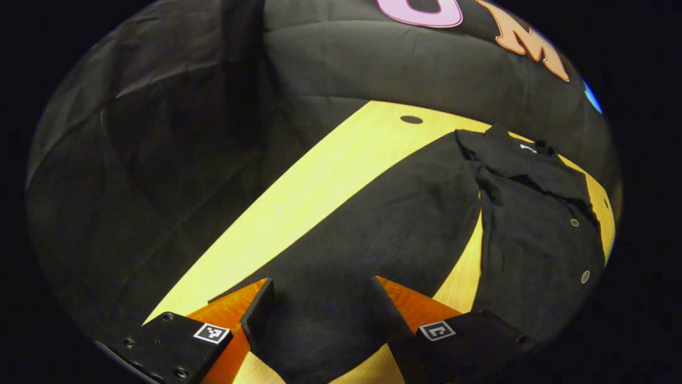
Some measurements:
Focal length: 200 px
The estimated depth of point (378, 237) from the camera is 0.178 m.
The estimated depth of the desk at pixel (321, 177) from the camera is 0.253 m.
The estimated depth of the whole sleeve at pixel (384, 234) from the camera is 0.181 m.
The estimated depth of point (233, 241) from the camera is 0.179 m.
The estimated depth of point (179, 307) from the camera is 0.111 m.
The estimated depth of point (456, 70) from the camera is 0.394 m.
